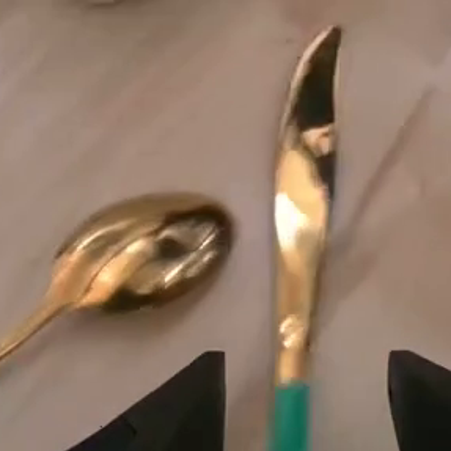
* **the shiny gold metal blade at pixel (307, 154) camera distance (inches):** 6.2
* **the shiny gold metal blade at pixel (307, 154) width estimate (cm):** 1.6
